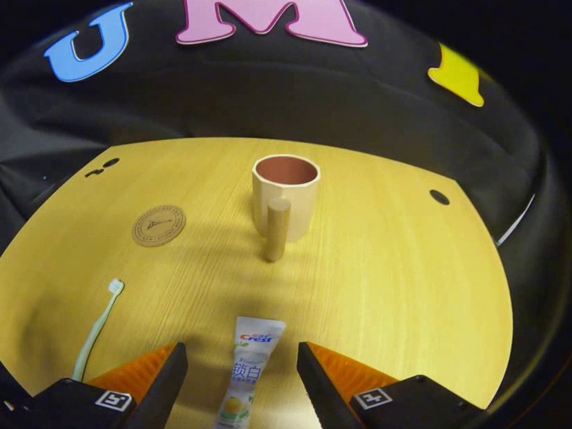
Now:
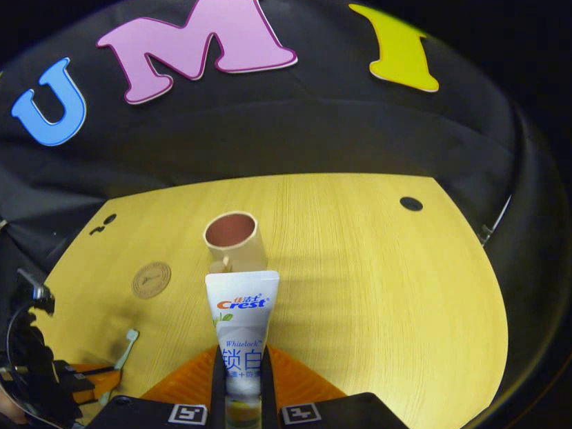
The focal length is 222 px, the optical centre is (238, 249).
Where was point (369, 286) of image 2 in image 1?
[410, 262]
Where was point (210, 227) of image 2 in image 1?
[261, 164]
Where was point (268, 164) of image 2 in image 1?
[305, 130]
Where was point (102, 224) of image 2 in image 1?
[101, 167]
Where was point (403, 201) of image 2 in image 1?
[432, 193]
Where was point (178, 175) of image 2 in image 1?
[202, 125]
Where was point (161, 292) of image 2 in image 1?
[172, 239]
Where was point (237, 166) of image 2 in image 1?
[271, 125]
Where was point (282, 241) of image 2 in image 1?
[321, 203]
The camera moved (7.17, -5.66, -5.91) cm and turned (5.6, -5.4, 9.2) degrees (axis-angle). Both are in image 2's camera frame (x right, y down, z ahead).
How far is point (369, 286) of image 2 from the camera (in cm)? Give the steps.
In image 1: (410, 262)
Lens distortion: too large to triangulate
Depth ≈ 27.0 cm
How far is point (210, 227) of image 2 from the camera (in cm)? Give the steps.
In image 1: (261, 164)
Lens distortion: too large to triangulate
Depth ≈ 31.5 cm
